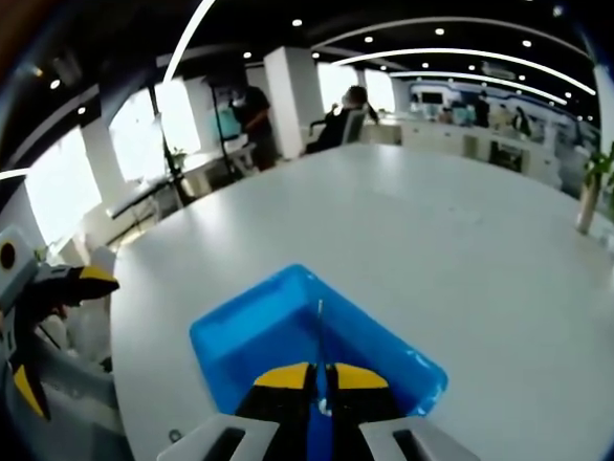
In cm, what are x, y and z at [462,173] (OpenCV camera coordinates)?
(47.7, -19.3, 55.5)

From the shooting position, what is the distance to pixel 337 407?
0.189 ft

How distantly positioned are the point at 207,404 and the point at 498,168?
1038 mm

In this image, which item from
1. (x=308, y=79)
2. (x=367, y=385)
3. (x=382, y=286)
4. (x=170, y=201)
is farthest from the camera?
(x=308, y=79)

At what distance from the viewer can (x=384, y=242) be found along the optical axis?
31.6 centimetres

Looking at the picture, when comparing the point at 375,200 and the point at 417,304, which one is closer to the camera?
the point at 417,304

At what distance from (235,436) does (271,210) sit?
46.7 cm

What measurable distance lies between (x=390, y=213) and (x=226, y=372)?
14.16 inches

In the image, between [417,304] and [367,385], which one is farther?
[417,304]

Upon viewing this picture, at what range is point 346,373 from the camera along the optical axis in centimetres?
8.3

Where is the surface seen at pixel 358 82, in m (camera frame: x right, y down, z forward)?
(1.190, -3.705, 4.503)

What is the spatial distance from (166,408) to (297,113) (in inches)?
167.26

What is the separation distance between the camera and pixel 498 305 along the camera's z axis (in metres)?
0.172

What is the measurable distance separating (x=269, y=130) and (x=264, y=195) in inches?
88.66

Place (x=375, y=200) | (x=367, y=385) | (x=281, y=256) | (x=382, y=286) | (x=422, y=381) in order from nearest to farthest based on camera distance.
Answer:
(x=367, y=385) → (x=422, y=381) → (x=382, y=286) → (x=281, y=256) → (x=375, y=200)

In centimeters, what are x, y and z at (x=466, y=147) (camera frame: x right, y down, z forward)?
(181.6, -103.5, 196.9)

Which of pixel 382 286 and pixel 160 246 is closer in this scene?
pixel 382 286

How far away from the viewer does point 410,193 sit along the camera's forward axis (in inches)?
18.05

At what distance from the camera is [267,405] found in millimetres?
57

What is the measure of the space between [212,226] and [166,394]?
383mm

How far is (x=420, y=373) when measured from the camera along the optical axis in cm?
10.7

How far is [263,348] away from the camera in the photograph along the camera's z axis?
7.56 inches

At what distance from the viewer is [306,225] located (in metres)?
0.399
